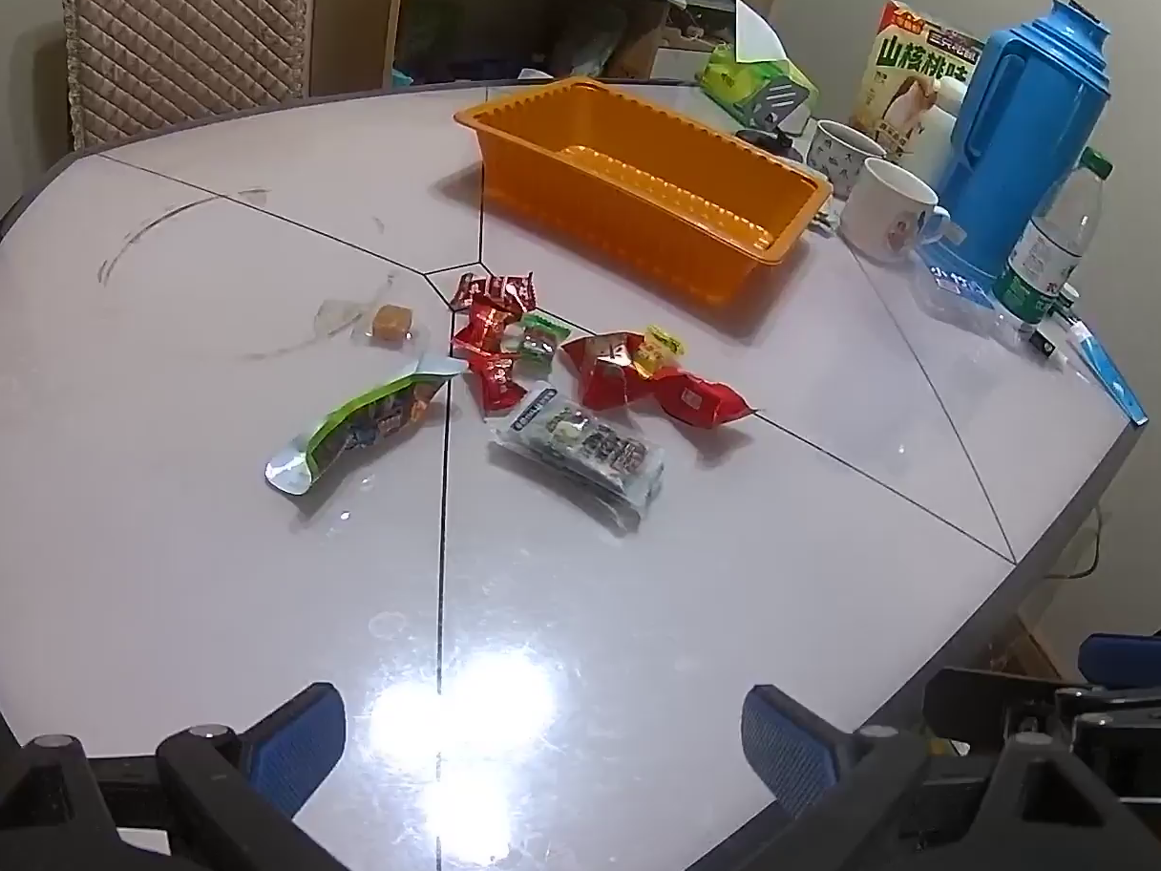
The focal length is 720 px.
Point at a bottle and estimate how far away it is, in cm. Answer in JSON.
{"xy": [1058, 237], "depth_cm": 50.2}
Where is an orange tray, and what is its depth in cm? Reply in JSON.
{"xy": [665, 215], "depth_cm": 46.8}
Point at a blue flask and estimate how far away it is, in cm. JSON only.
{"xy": [1037, 98], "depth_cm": 48.4}
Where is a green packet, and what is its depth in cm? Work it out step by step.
Position in the image: (395, 405)
Edge pixels: (270, 483), (462, 361)
Span in the image = sqrt((462 - 270)**2 + (483 - 361)**2) = 227 px
Physical span ~ 12.0 cm
Depth = focal length * physical span / span in the image = 720 * 12.0 / 227 = 38.1 cm
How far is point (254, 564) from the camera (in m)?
0.314
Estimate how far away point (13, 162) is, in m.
1.021
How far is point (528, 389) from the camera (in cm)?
41.7
